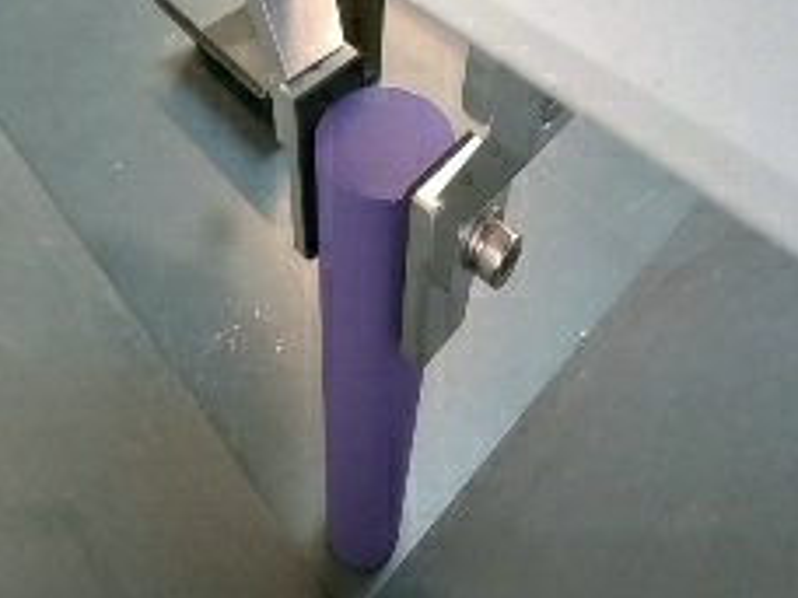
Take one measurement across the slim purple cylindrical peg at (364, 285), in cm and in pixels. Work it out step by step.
Actual size ≈ 14.5 cm
Edge pixels: (330, 543), (391, 89)
Size in the image = √((391 − 330)² + (543 − 89)²) = 458 px
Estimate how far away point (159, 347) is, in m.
0.286
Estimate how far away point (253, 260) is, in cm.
31.4
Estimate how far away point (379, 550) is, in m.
0.223
